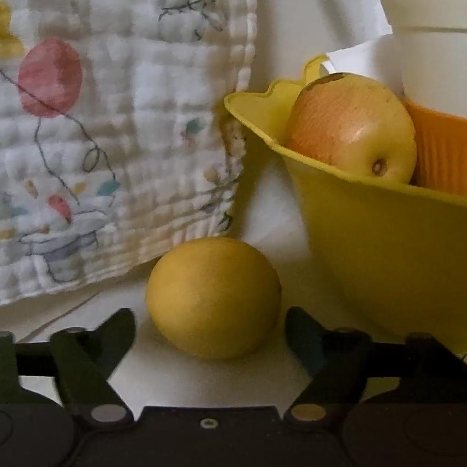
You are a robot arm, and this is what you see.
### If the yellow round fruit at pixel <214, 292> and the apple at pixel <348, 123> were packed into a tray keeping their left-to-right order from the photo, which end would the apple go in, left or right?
Right.

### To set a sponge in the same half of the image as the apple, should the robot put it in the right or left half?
Right.

